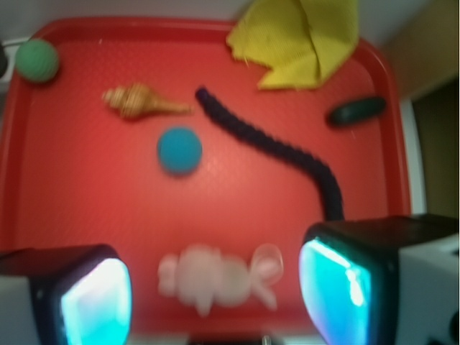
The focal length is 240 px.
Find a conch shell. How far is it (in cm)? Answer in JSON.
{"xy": [136, 100], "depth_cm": 21.1}
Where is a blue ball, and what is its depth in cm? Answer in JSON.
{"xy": [180, 145], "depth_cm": 20.9}
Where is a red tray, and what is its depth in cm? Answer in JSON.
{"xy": [83, 181], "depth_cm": 22.1}
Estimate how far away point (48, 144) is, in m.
0.221
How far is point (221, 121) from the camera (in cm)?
23.5
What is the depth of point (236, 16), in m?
0.235
